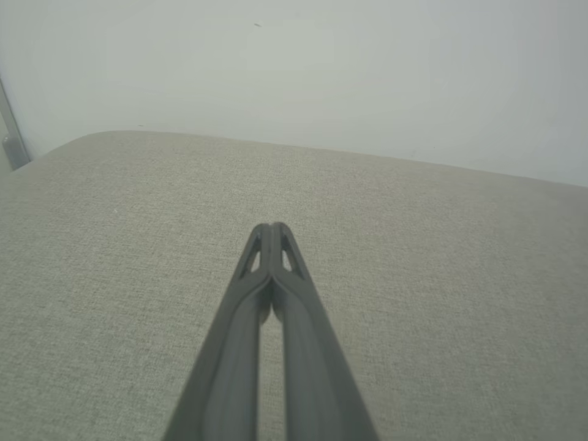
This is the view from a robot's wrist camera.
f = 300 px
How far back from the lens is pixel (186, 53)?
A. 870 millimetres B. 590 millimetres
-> B
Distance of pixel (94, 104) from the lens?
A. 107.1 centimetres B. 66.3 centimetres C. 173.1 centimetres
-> B
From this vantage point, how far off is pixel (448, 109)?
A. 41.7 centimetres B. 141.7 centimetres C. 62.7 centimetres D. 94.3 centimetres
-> C
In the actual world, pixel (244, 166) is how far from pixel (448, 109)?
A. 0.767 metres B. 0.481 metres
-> B
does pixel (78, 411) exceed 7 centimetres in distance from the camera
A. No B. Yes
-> B
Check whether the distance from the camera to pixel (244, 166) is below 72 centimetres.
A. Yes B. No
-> A
